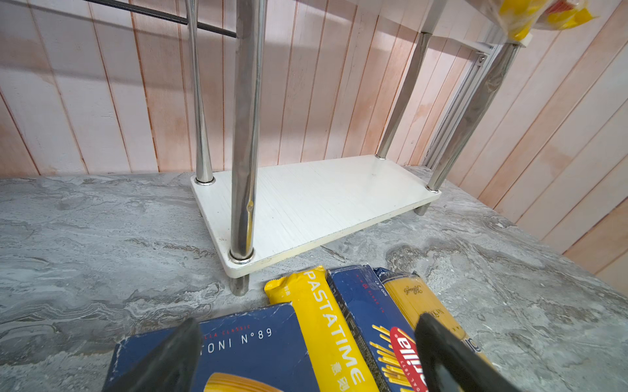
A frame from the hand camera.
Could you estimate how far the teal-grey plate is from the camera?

No teal-grey plate in view, so I can't say.

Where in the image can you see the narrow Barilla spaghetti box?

column 370, row 322

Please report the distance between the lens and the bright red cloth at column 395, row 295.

This image doesn't seem to have a bright red cloth in it.

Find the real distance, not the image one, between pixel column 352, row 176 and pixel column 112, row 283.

42.2 cm

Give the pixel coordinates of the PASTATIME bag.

column 333, row 332

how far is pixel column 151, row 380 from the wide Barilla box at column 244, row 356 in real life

13.5 cm

